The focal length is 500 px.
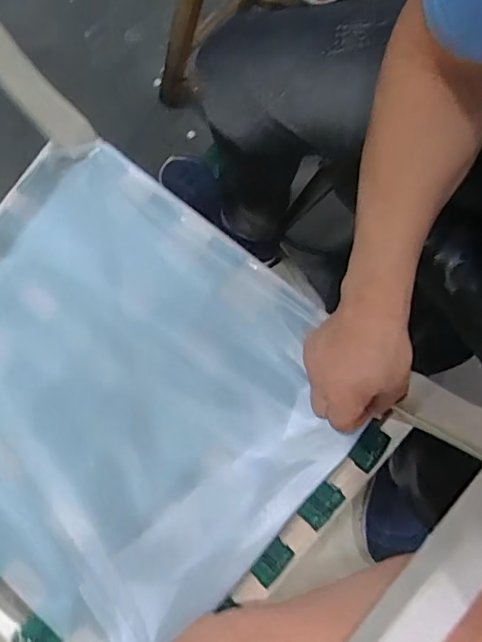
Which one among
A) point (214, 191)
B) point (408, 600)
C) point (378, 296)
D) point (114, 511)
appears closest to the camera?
point (408, 600)

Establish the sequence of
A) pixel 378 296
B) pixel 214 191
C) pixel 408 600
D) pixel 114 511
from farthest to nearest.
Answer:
1. pixel 214 191
2. pixel 114 511
3. pixel 378 296
4. pixel 408 600

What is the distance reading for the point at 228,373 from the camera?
1.828 ft

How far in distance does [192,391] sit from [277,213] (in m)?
0.35

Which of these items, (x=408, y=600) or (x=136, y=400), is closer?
(x=408, y=600)

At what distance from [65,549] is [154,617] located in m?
0.11

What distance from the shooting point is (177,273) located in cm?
55.9

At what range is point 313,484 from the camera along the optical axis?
550 millimetres

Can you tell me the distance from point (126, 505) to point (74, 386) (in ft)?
0.44

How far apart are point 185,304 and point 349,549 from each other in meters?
0.65

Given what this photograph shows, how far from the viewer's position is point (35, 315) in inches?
21.68

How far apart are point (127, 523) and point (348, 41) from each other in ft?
1.74

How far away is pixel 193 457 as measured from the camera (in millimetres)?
546

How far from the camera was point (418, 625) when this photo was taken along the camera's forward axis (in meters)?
0.37

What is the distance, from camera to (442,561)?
37.4cm

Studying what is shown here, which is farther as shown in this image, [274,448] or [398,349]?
[274,448]

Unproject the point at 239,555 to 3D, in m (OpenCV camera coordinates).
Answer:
(-0.006, 0.231, 0.539)

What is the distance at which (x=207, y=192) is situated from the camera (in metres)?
0.93

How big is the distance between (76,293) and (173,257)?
12.0 cm

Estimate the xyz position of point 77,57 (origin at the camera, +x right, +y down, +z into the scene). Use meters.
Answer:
(-0.357, -0.576, 1.003)

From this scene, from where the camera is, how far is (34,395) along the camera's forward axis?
539 mm

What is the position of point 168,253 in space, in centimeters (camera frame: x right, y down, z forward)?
(-8.5, -7.9, 56.4)

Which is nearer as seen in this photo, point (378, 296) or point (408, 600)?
point (408, 600)
